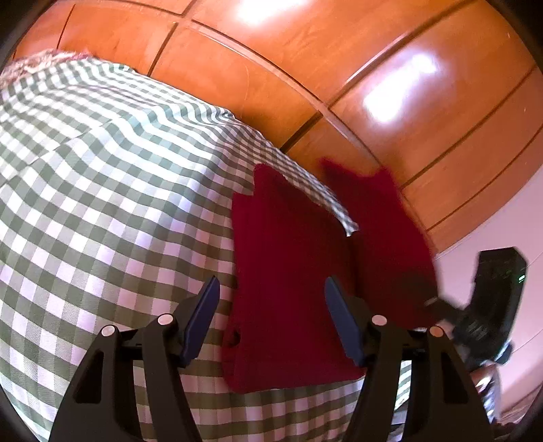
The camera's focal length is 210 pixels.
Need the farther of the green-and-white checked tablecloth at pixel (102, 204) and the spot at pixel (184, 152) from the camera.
The spot at pixel (184, 152).
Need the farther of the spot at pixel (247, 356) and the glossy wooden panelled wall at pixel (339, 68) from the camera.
The glossy wooden panelled wall at pixel (339, 68).
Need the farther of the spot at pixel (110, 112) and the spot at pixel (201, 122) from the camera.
The spot at pixel (201, 122).
